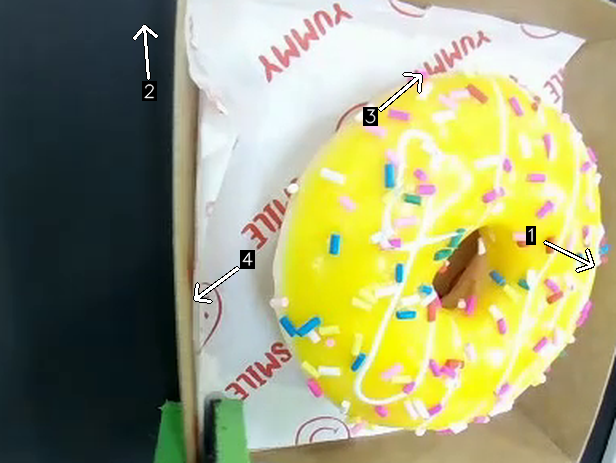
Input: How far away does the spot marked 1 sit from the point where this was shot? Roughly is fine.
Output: Estimated at 14 centimetres.
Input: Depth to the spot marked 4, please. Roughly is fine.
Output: It's about 14 centimetres away.
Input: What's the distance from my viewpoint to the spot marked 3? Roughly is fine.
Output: 13 centimetres or so.
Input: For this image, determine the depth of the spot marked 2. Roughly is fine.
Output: About 13 centimetres.
